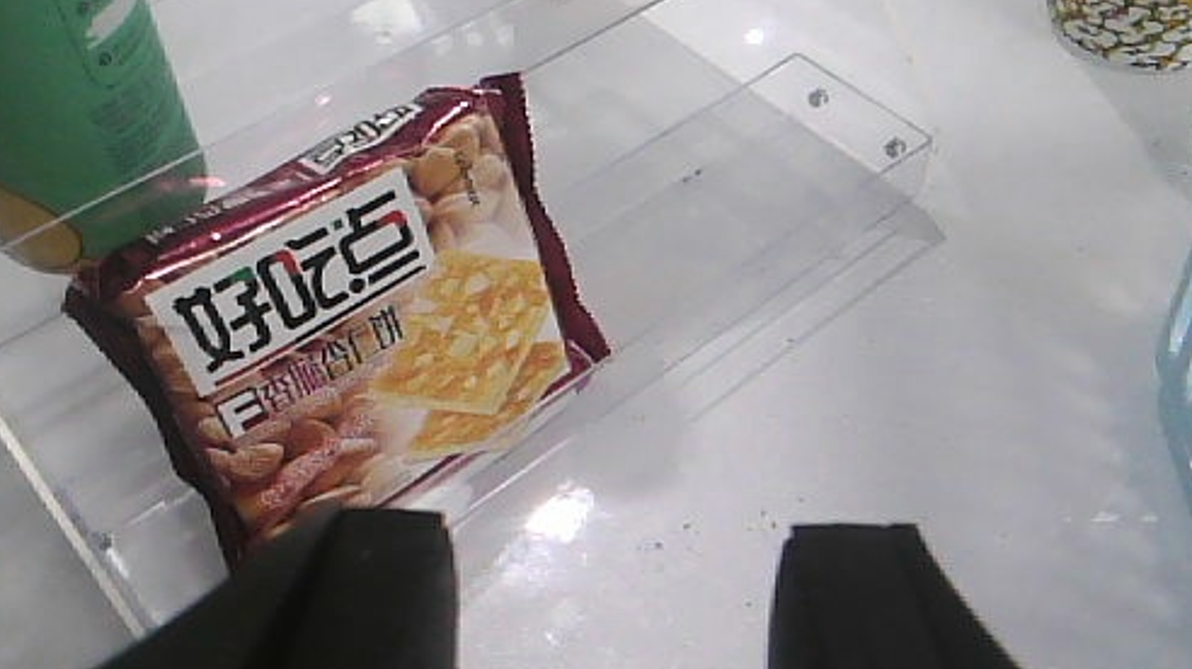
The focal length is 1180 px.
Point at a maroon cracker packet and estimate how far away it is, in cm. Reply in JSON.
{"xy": [359, 321], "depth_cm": 35.5}
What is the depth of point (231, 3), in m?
0.615
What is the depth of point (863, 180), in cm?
52.4
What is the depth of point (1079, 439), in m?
0.434
